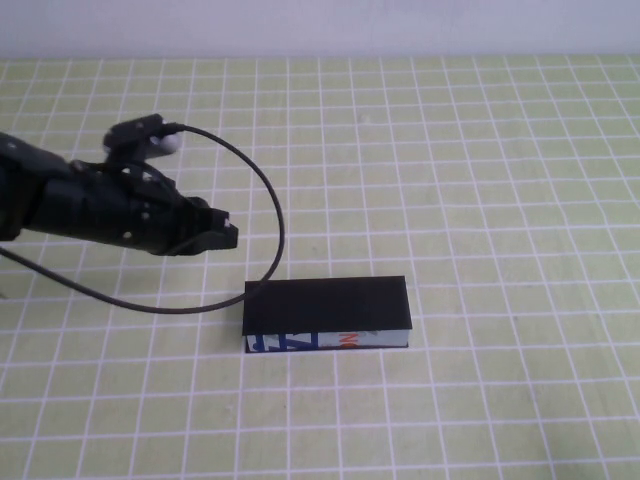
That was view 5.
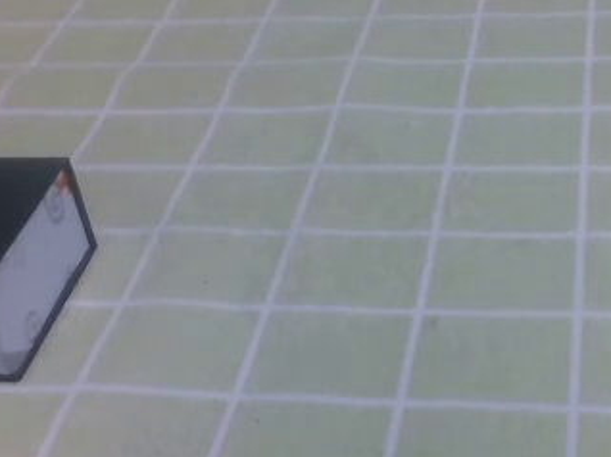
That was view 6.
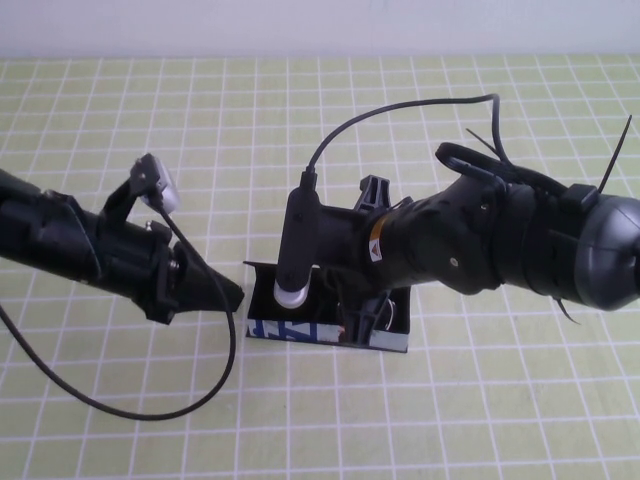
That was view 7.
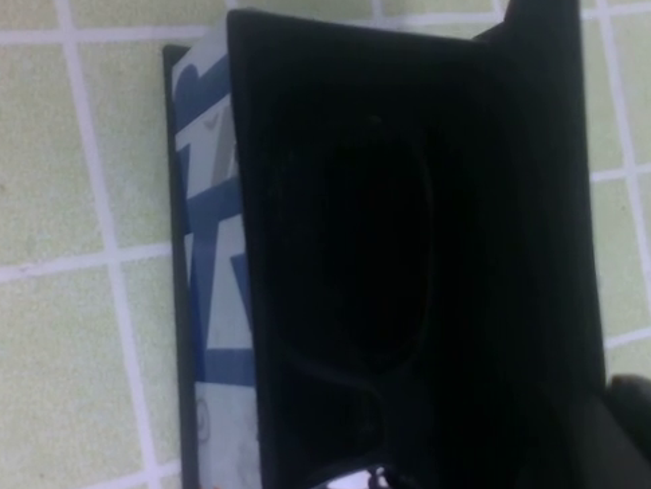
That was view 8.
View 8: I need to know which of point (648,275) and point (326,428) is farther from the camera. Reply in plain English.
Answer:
Point (648,275) is further.
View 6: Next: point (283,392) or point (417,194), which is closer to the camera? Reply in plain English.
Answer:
Point (283,392) sits closer.
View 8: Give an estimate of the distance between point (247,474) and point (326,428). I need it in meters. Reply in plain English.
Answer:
It's about 0.035 m.
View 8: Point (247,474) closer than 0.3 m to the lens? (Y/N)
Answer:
Y.
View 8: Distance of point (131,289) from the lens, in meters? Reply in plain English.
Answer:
About 0.180 m from the camera.
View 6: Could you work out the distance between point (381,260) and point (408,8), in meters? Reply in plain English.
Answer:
About 0.196 m, straight-line.
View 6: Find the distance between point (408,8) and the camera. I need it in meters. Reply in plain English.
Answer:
Roughly 0.550 m.
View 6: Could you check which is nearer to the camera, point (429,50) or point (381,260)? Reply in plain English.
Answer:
It looks like point (381,260) is nearer.
